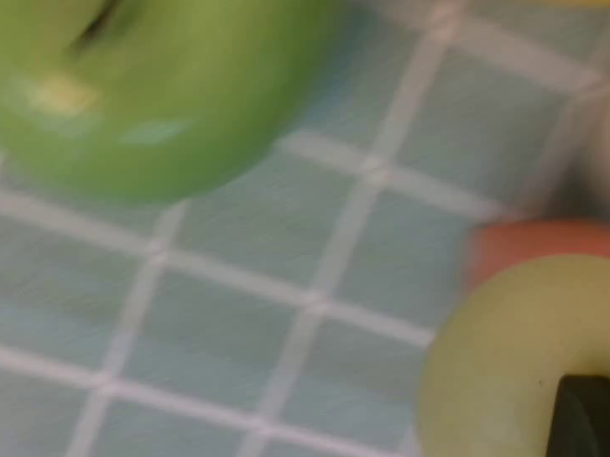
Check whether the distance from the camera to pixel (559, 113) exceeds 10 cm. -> Yes.
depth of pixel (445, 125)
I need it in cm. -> Looks like 19.7 cm.
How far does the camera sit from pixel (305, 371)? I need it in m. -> Roughly 0.212 m from the viewpoint.
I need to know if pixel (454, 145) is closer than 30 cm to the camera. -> Yes.
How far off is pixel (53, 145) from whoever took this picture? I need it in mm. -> It's about 138 mm away.
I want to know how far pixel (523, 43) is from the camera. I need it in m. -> I'd estimate 0.192 m.
